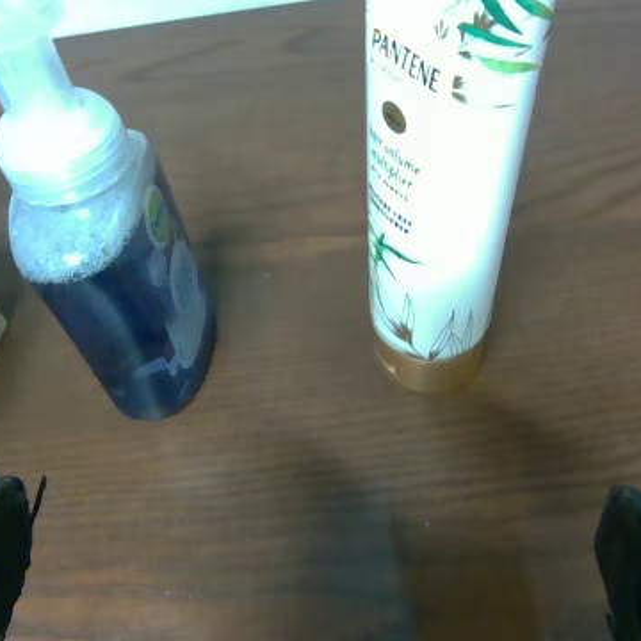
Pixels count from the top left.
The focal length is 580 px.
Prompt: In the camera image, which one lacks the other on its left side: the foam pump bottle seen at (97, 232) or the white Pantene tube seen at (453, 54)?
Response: the foam pump bottle

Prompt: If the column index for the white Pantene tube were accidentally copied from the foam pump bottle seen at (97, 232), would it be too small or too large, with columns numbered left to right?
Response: too small

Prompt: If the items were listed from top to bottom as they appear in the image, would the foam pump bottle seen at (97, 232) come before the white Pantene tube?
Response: no

